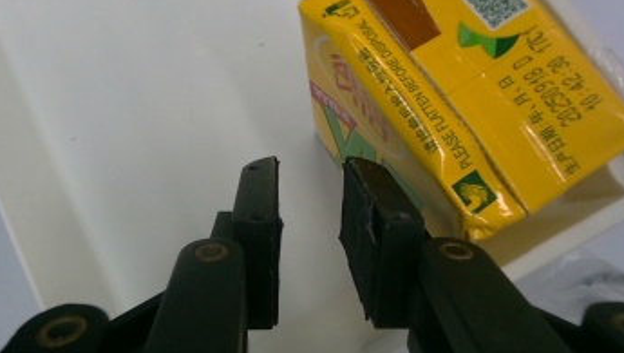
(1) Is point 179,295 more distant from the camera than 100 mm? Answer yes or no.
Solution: No
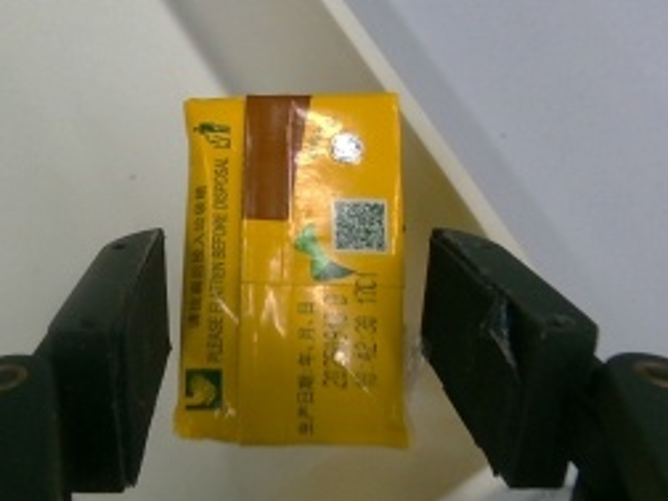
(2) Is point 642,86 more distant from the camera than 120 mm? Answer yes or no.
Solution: Yes
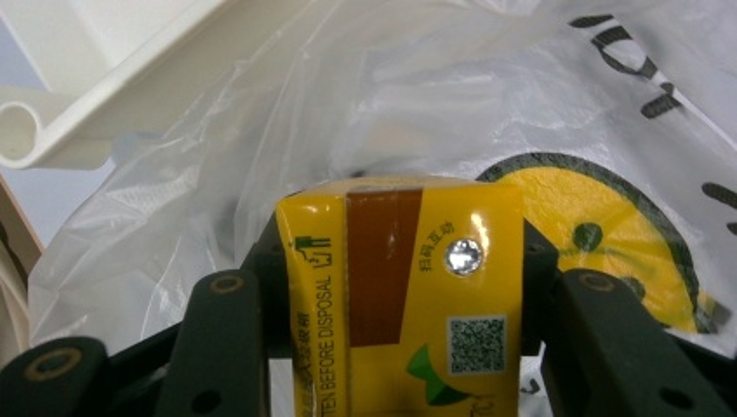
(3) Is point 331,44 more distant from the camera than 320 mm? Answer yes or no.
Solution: No
